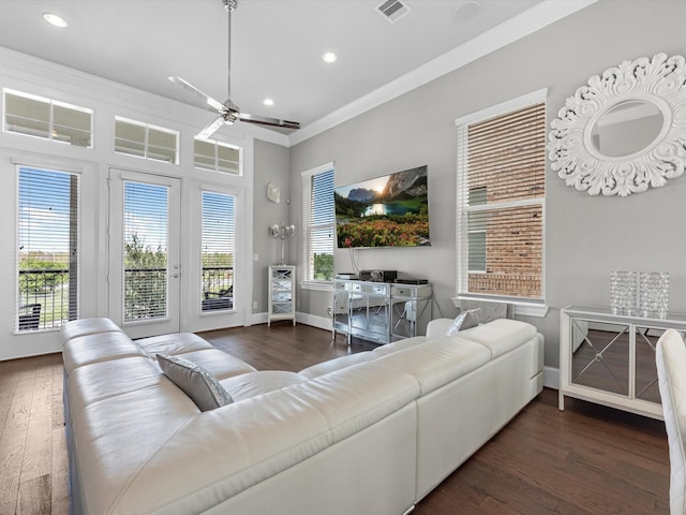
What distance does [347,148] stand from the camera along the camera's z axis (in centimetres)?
480

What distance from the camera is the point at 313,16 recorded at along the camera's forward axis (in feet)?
9.71

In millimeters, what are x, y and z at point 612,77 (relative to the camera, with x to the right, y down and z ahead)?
(2009, -1338, 2502)

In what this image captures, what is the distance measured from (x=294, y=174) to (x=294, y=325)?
258 cm

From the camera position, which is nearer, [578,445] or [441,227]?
[578,445]

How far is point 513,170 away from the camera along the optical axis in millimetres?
3113

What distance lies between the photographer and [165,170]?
4609mm

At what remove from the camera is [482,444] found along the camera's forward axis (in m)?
1.91

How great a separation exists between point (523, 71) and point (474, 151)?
0.77 metres

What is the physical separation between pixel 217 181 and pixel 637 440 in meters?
5.28

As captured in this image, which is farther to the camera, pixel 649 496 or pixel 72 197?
pixel 72 197

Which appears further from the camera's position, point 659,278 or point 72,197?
point 72,197

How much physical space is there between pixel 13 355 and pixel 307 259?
3.72 metres

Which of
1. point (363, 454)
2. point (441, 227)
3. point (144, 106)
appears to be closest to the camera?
point (363, 454)

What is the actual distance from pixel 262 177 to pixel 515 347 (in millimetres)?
4629

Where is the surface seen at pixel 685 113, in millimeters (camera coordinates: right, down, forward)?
(2257, -950, 2213)

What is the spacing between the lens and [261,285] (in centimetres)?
555

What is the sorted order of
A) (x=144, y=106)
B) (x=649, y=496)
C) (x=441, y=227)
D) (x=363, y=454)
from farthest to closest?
1. (x=144, y=106)
2. (x=441, y=227)
3. (x=649, y=496)
4. (x=363, y=454)

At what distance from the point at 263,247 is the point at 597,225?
4.45 meters

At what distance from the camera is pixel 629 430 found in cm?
215

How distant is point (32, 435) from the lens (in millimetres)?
2125

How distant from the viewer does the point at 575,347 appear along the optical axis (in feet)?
7.86

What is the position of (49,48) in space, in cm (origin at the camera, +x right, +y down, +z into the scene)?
(-304, -216, 348)
